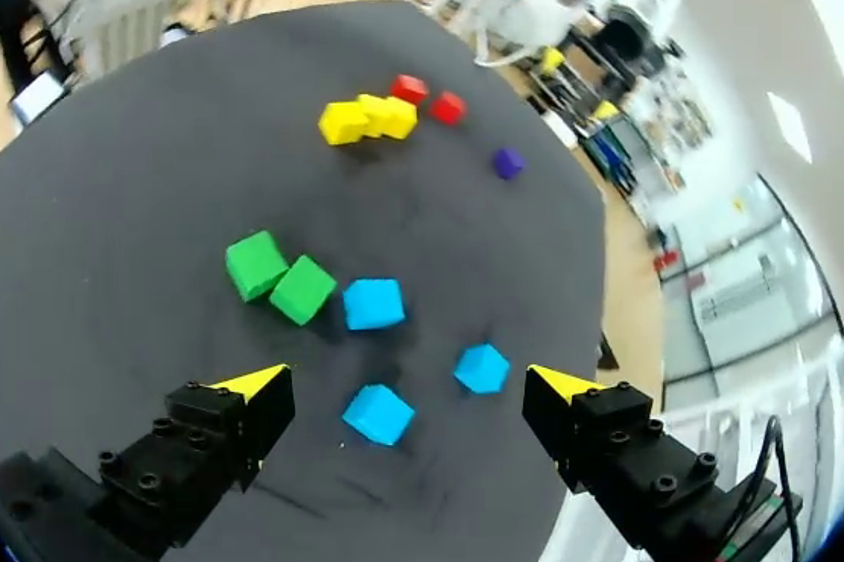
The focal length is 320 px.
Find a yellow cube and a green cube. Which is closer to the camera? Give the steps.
Yellow cube: at (344, 120), depth ≈ 26.7 cm
Green cube: at (300, 292), depth ≈ 18.8 cm
Depths: 18.8 < 26.7
Closer: green cube
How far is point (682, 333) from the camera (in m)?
2.786
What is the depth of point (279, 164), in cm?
24.6
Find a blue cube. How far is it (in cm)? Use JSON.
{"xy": [377, 413], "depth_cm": 18.5}
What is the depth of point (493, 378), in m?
0.248
